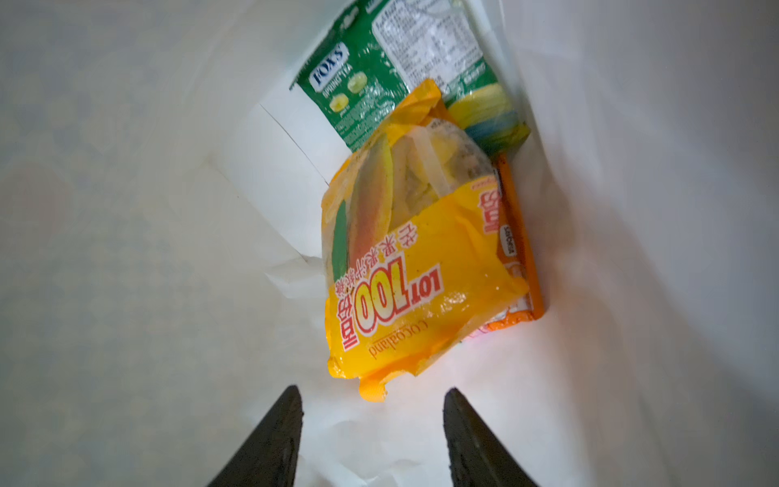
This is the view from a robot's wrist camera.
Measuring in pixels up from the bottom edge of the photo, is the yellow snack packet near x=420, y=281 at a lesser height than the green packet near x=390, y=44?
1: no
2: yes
2
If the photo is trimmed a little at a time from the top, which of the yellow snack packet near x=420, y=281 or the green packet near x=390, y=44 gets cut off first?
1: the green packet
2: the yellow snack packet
1
